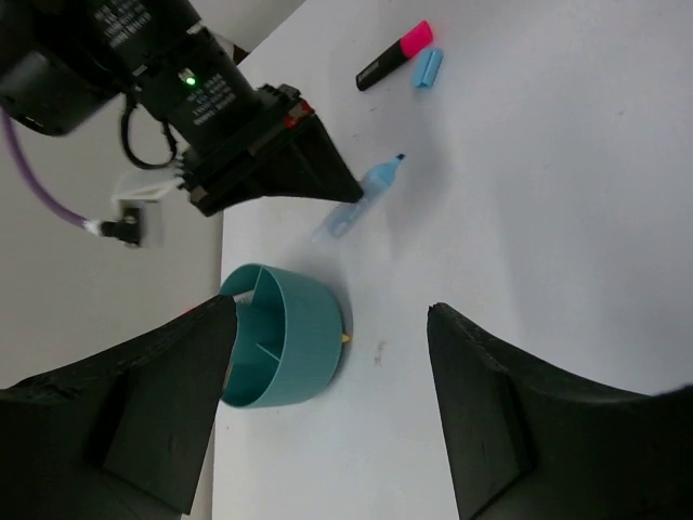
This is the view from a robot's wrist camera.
The gripper must shift which way to line up with the blue cap, left or right? Tell me briefly.
Easy: right.

How far are the pincers' tips from the translucent light blue highlighter? Tell me briefly.
Looks like 0.217 meters.

Is it a move to the right to line the TCP up with the marker at column 419, row 37? Yes or no?
yes

How far into the scene is the blue cap, counting from the camera? Tell me briefly.
About 0.444 meters from the camera.

